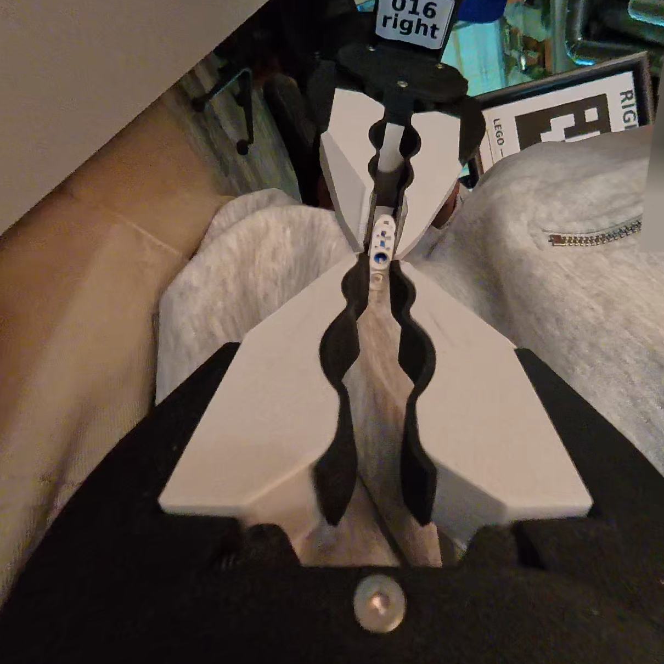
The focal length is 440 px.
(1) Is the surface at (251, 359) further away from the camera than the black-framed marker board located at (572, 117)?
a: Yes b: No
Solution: b: No
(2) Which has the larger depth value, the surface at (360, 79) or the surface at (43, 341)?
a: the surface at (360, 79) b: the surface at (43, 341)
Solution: a: the surface at (360, 79)
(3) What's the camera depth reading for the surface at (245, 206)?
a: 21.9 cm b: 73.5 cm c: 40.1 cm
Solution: a: 21.9 cm
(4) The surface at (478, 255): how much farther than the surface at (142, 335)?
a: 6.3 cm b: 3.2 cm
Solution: a: 6.3 cm
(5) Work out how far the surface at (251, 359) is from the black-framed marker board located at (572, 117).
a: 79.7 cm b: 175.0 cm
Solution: a: 79.7 cm
